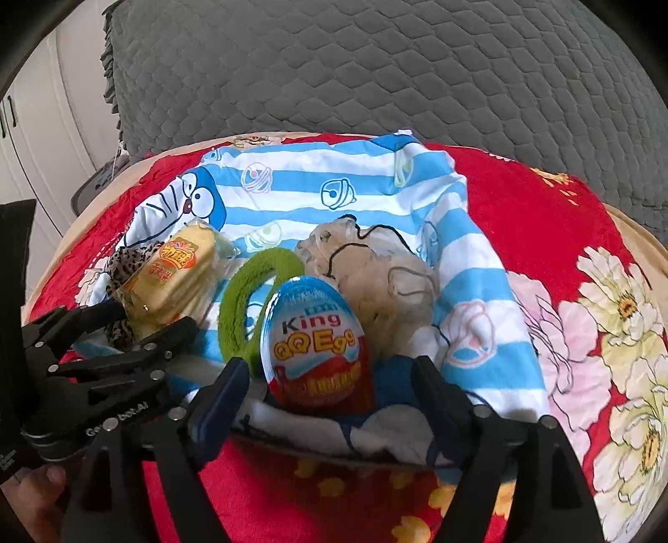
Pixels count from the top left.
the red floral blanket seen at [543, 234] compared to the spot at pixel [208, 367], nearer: the spot at pixel [208, 367]
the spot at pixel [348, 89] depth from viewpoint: 340 millimeters
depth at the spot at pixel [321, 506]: 104 millimeters
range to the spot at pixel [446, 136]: 359 millimeters
